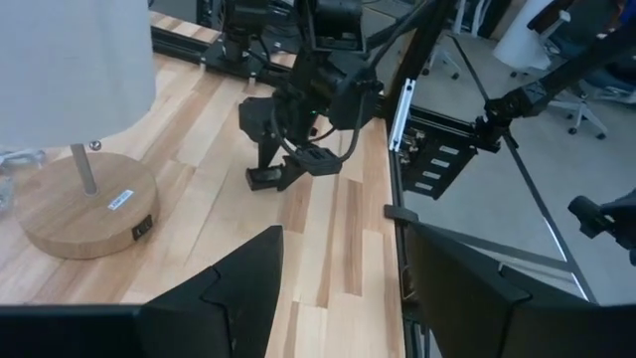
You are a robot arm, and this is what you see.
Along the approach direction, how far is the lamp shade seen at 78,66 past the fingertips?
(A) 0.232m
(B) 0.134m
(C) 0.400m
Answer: (B) 0.134m
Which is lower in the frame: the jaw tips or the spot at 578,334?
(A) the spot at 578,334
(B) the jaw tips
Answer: (A) the spot at 578,334
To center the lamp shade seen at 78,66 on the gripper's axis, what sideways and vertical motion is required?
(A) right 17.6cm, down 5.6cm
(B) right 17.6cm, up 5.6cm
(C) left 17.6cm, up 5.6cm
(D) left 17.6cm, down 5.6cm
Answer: (C) left 17.6cm, up 5.6cm
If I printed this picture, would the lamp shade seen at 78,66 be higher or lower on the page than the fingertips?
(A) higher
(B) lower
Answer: (A) higher
